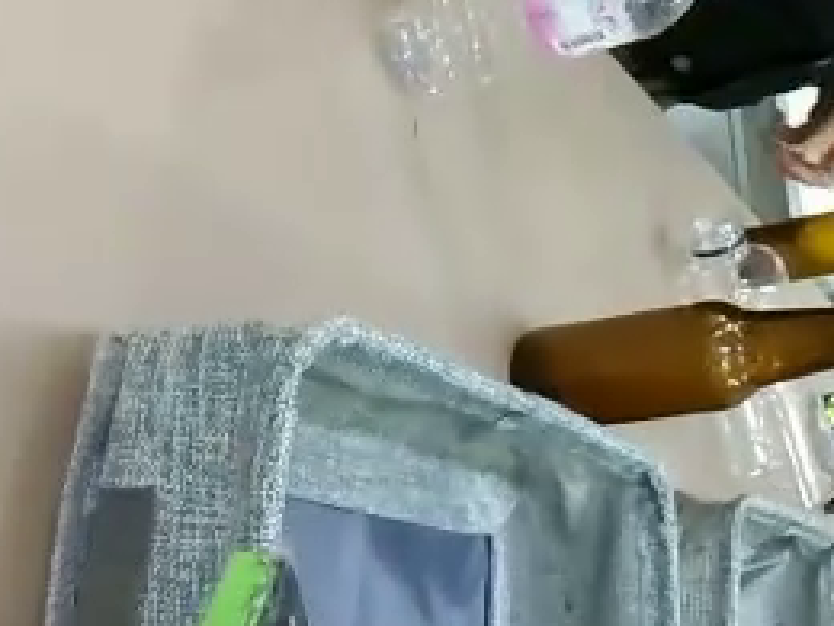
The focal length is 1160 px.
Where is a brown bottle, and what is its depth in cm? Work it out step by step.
Pixel: (697, 357)
Endpoints: (699, 303), (713, 408)
Apparent span = sqrt((713 - 699)^2 + (408 - 303)^2) = 106 px
True span ≈ 5.0 cm
Distance = focal length * true span / apparent span = 1160 * 5.0 / 106 = 54.7 cm
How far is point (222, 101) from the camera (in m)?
0.431
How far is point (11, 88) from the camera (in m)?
0.345
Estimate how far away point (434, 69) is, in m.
0.568
